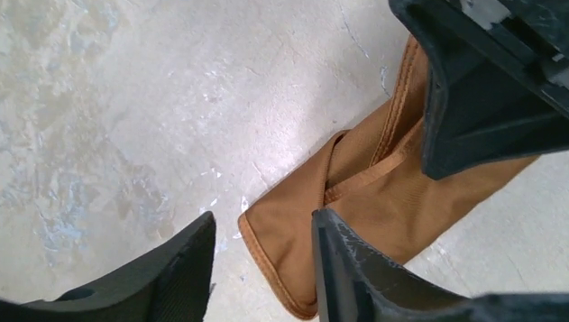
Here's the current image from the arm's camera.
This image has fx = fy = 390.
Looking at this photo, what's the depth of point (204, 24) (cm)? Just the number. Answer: 26
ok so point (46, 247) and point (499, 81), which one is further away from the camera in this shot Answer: point (46, 247)
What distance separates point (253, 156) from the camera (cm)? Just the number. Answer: 26
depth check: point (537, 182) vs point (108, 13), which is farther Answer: point (108, 13)
